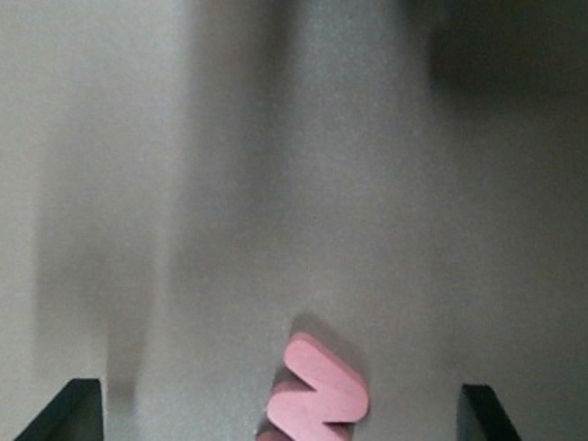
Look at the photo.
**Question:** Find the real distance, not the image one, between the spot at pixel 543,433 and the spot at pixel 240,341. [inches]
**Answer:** 3.2 in.

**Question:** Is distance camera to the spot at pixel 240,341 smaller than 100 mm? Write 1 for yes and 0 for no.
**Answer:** 0

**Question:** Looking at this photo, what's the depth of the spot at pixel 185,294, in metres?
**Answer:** 0.163 m.

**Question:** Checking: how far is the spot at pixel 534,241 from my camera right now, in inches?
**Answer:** 6.1 in.

